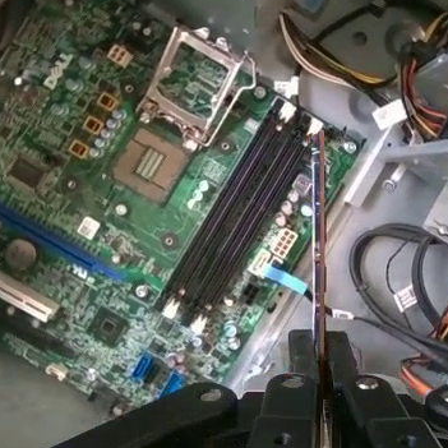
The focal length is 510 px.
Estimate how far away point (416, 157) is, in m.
0.27
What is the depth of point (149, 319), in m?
0.34
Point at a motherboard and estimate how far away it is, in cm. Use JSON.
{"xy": [109, 213], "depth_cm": 34.0}
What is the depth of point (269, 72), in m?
0.35
